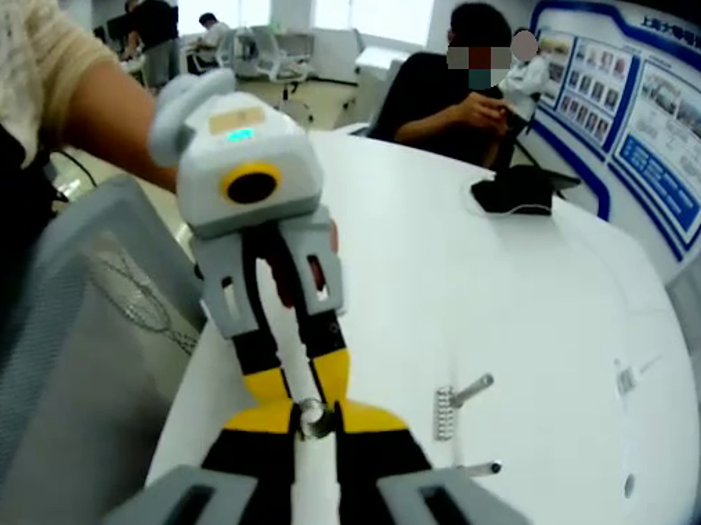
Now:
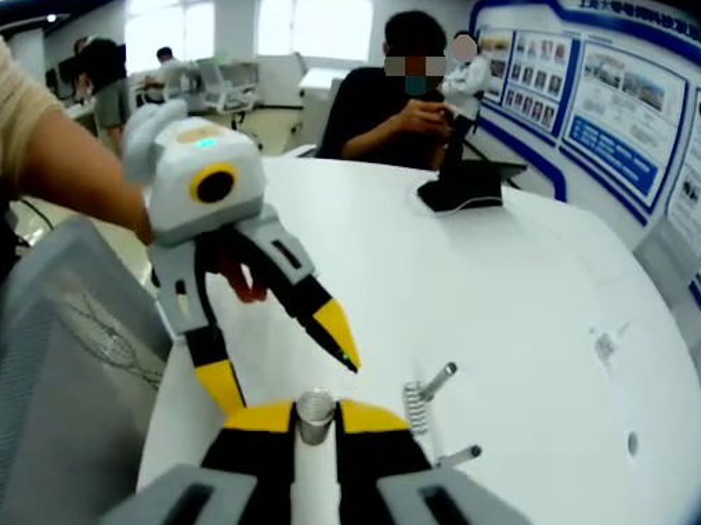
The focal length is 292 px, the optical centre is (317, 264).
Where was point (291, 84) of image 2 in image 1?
[346, 60]
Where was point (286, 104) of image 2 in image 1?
[341, 79]
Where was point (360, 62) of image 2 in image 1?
[419, 46]
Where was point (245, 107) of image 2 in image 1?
[298, 77]
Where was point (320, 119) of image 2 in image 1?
[375, 99]
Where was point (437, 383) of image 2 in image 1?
[470, 391]
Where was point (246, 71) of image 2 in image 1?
[302, 42]
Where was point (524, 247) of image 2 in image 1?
[567, 264]
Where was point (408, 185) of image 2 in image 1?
[462, 181]
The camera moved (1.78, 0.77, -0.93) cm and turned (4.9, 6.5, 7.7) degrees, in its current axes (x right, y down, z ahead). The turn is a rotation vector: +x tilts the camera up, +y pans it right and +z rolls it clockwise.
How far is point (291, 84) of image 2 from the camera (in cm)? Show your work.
In image 1: (346, 60)
Lens distortion: too large to triangulate
Depth by eye ≈ 393.1 cm
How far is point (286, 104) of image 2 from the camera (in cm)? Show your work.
In image 1: (341, 79)
Lens distortion: too large to triangulate
Depth by eye ≈ 417.1 cm
